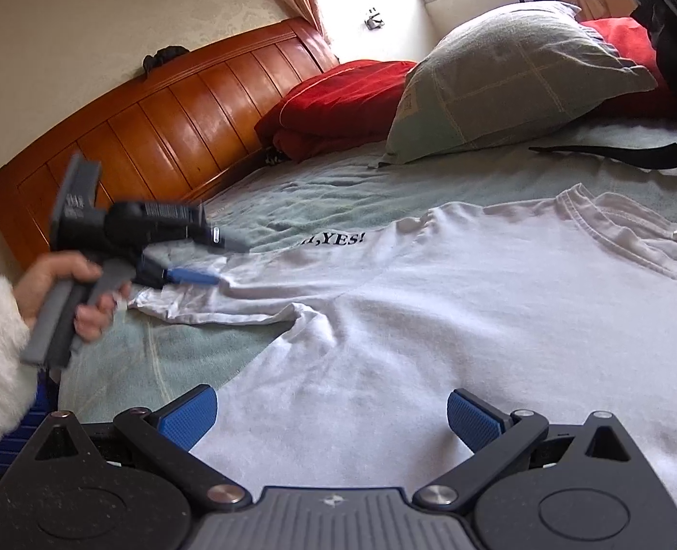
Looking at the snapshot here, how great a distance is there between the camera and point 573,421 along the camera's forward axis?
0.11 m

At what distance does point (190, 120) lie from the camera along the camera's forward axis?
1105 millimetres

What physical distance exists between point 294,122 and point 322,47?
0.77 meters

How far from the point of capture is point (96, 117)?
3.013 ft

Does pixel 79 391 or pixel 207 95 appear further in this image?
pixel 207 95

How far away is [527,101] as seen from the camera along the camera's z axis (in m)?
0.39

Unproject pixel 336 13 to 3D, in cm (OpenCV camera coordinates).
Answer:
(-0.7, -140.3, 154.7)

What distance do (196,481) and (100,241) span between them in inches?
10.27

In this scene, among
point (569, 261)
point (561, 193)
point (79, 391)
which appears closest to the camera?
point (569, 261)

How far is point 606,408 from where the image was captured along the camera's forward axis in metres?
0.11

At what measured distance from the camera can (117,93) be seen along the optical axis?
95.4 centimetres

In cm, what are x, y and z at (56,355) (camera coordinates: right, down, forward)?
(-21.4, 5.5, 20.5)

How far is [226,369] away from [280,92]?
1310 mm

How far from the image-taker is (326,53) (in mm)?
1402

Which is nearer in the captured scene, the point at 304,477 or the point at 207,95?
the point at 304,477

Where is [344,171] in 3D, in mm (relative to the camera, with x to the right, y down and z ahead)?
(12, -191, 645)

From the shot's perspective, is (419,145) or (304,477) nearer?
(304,477)

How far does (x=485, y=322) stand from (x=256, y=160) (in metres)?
1.21

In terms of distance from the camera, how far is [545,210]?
261mm

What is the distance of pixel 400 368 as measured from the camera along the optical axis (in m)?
0.19

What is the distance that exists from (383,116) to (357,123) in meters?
0.08

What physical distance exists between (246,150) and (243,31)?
59.1 centimetres

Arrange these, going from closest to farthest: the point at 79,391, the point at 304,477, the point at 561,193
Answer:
the point at 304,477
the point at 561,193
the point at 79,391
